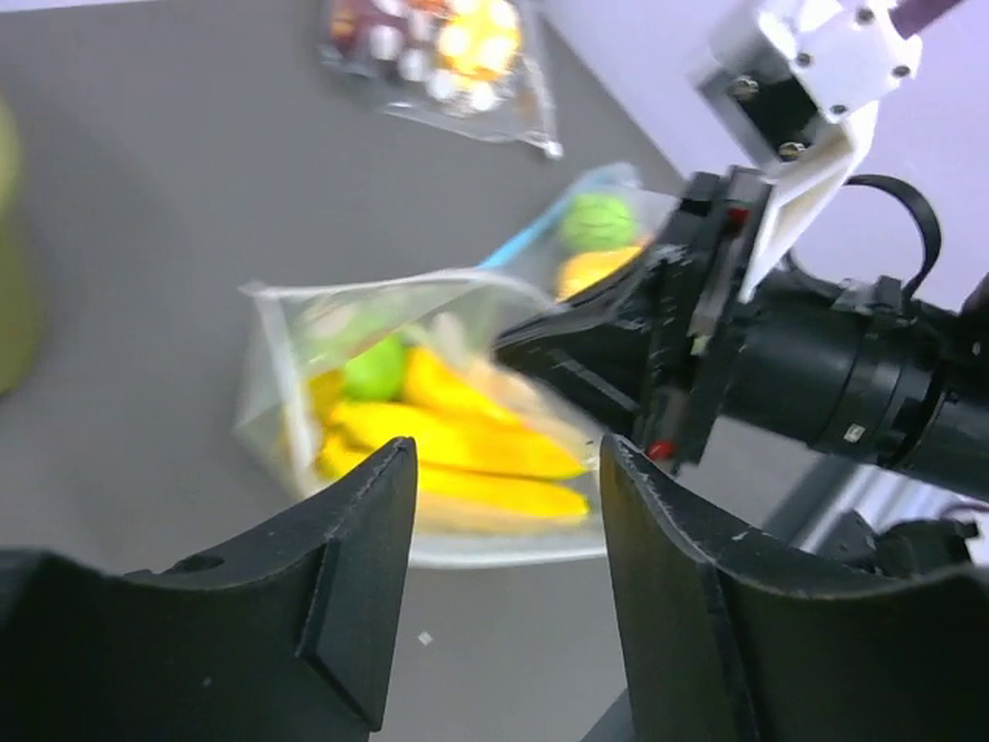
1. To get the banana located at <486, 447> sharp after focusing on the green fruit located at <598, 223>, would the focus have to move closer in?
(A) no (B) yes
(B)
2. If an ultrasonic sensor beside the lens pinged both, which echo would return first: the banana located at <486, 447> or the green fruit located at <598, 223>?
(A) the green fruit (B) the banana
(B)
